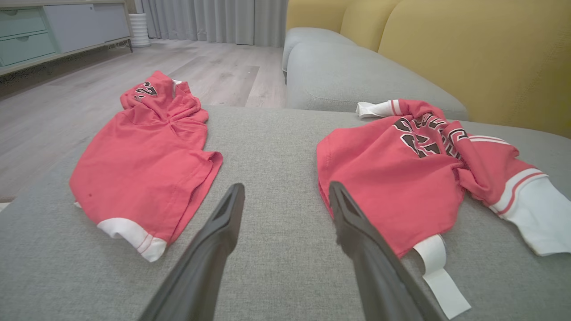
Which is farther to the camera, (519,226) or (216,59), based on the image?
(216,59)

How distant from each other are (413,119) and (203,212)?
0.377m

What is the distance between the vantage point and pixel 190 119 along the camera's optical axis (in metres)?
0.325

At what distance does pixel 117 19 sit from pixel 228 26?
4.948 feet

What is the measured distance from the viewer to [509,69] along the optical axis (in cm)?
60.4

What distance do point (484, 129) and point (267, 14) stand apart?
3.551m

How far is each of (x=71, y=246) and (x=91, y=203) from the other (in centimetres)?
4.0

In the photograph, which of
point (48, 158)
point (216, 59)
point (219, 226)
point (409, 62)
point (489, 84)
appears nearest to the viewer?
point (219, 226)

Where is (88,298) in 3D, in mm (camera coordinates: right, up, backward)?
(-147, -96, -155)

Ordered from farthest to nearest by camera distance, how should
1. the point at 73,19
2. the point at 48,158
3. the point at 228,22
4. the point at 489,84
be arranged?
the point at 228,22 > the point at 73,19 > the point at 48,158 > the point at 489,84

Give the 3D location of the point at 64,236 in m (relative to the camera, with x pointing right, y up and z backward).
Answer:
(-0.203, -0.061, -0.190)

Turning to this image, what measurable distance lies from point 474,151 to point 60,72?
2.691m

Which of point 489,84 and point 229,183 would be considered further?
point 489,84

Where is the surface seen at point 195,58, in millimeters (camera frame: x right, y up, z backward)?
(-979, 1213, -2338)

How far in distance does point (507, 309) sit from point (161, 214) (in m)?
0.306

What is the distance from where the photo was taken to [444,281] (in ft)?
0.586

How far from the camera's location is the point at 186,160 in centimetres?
26.5

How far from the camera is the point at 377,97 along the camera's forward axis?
0.664 metres

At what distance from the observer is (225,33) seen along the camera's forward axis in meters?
3.248

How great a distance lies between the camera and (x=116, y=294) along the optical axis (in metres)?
0.158

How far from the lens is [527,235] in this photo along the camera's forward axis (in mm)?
206

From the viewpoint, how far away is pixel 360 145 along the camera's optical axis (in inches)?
11.07
